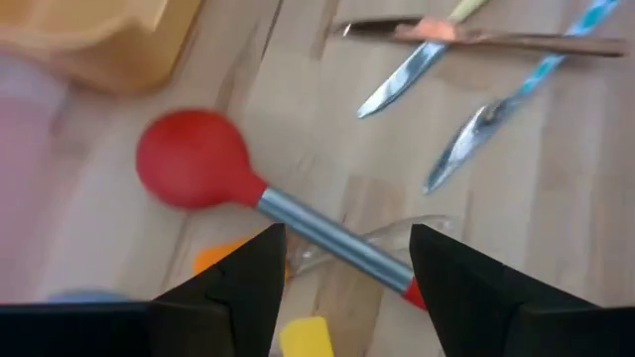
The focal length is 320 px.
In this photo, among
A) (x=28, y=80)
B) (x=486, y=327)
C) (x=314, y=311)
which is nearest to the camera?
(x=486, y=327)

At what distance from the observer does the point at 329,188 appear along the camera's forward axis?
0.23 meters

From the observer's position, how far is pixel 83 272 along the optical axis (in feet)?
0.68

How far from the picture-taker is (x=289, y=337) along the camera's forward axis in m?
0.18

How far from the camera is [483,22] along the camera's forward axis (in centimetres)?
25.5

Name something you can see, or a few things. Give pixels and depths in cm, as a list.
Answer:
- metal shaft [327,236]: 19.4 cm

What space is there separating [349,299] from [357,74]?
0.533ft

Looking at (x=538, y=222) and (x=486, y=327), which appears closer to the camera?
(x=486, y=327)

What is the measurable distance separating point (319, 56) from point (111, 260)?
0.20 meters

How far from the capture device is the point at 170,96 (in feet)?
0.77

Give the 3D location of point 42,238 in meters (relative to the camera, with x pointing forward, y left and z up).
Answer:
(0.211, 0.185, -0.038)

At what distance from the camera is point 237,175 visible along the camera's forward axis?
0.19 metres

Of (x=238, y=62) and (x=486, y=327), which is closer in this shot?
(x=486, y=327)

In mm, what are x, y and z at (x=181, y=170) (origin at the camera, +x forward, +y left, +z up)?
(189, 82, 7)

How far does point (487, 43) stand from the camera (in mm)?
247

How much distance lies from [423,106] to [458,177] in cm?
5.8

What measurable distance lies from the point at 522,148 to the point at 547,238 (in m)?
0.07

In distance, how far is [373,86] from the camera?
242 mm
